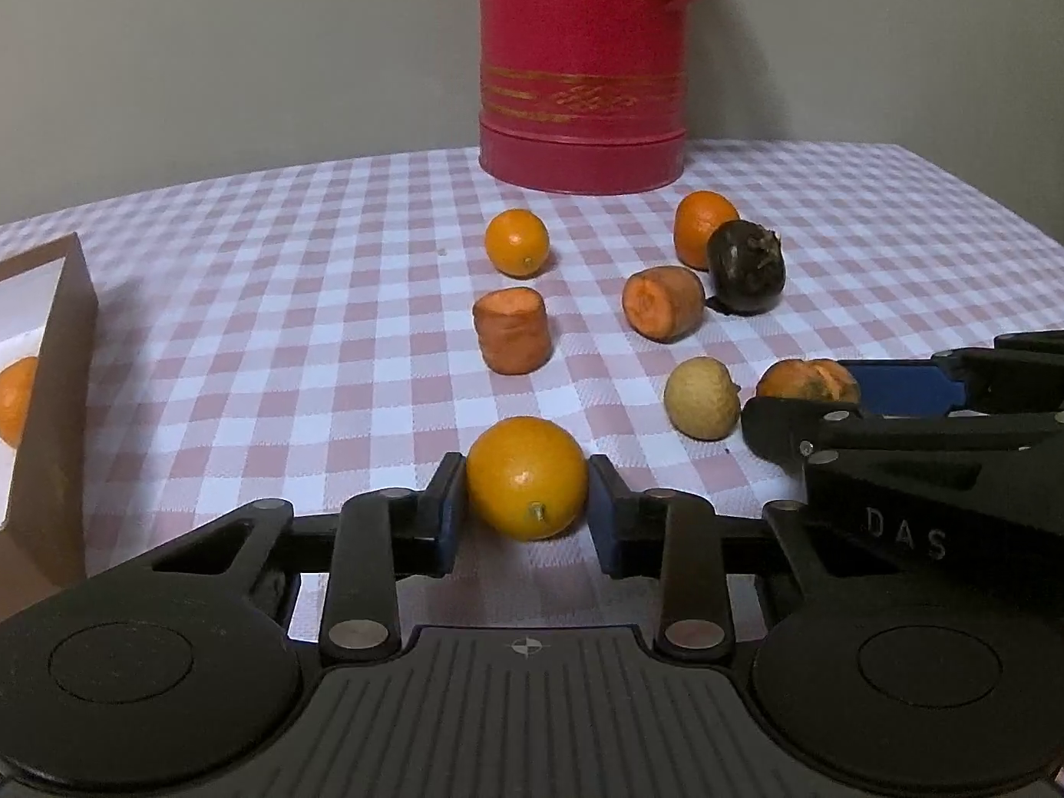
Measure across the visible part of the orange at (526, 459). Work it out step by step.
Actual size ≈ 3.2 cm
Edge pixels: (526, 416), (526, 540)
Apparent size = 540 - 416 = 124 px
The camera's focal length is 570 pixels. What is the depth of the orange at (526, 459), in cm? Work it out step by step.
Distance = focal length · actual size / apparent size = 570 · 3.2 / 124 = 14.7 cm
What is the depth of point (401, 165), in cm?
41.7
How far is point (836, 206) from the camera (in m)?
0.37
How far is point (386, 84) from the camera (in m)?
0.45
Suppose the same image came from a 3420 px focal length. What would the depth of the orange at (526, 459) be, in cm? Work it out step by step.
Distance = focal length · actual size / apparent size = 3420 · 3.2 / 124 = 88.3 cm
